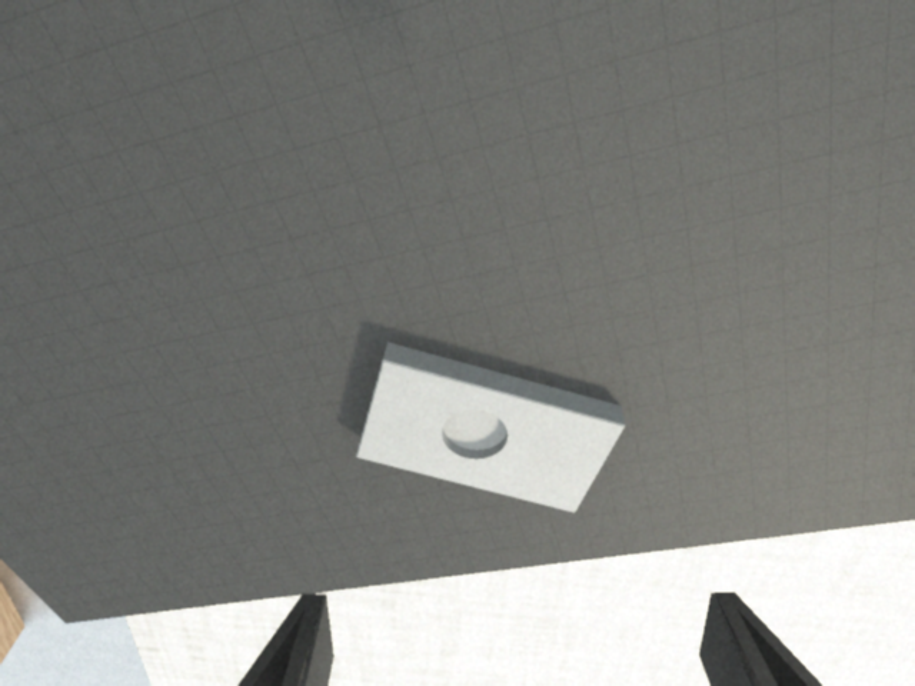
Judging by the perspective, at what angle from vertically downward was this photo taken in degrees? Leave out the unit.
35
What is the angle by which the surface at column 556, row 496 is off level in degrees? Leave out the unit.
0
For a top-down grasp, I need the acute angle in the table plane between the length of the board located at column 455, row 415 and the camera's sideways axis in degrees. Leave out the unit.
16
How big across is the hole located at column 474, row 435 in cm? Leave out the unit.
2.1
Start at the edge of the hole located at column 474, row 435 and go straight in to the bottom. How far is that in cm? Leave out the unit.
0.4
